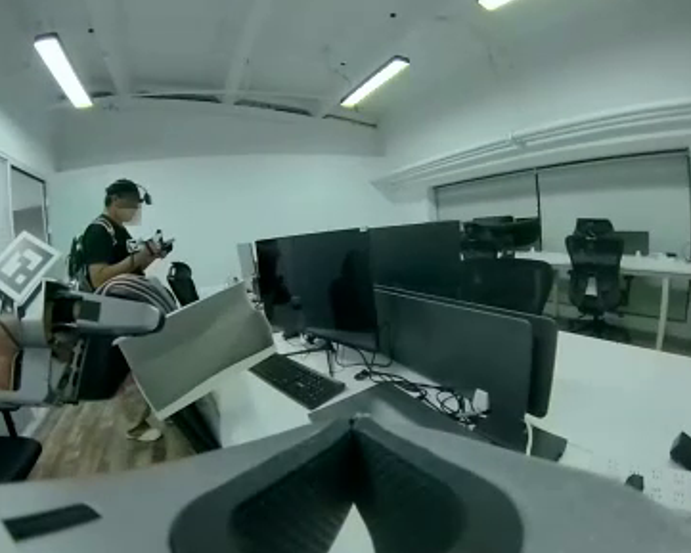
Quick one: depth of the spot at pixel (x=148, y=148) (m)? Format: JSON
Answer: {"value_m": 3.50}
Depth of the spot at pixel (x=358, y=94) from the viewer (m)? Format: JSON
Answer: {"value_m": 3.26}
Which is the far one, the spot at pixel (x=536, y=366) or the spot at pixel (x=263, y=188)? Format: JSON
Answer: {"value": "spot at pixel (x=263, y=188)"}
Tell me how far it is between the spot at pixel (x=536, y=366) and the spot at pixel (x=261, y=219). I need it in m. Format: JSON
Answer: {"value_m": 4.24}
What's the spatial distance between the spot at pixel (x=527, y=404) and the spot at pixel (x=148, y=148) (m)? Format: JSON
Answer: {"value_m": 4.88}
